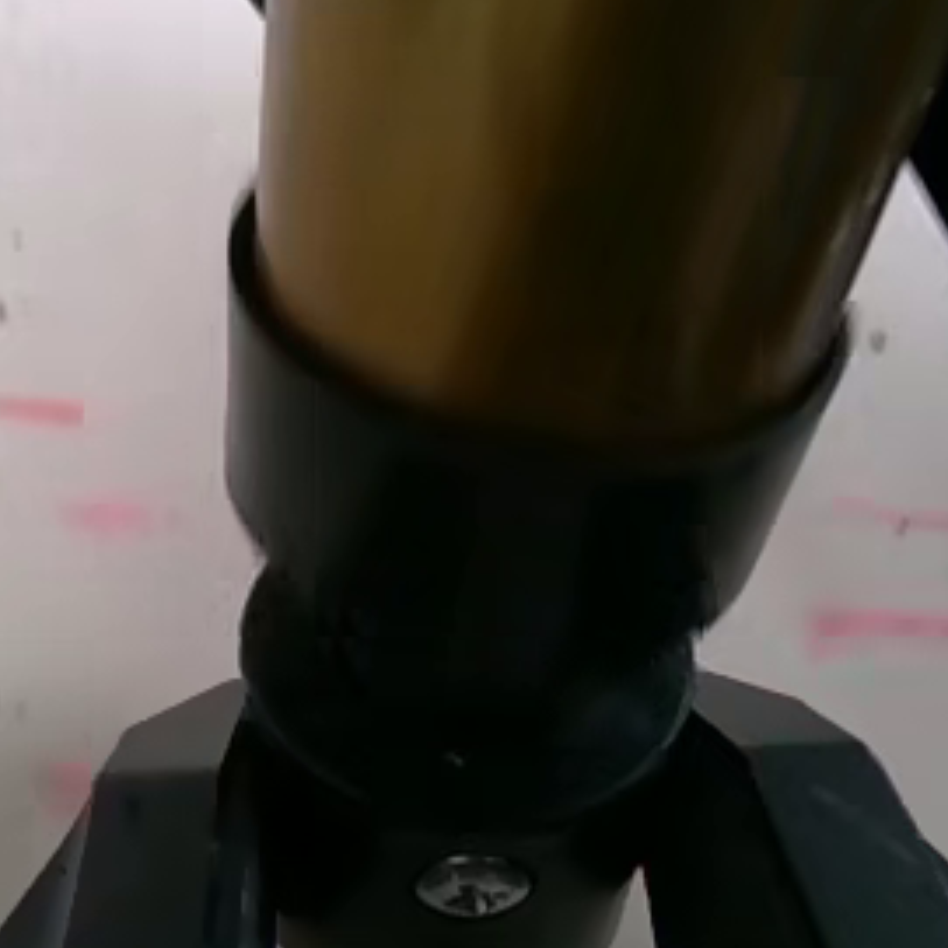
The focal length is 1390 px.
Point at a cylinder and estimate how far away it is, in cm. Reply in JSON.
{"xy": [613, 1], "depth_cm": 5.1}
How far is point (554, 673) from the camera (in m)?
0.072
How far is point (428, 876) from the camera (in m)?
0.080
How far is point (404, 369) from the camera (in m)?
0.061
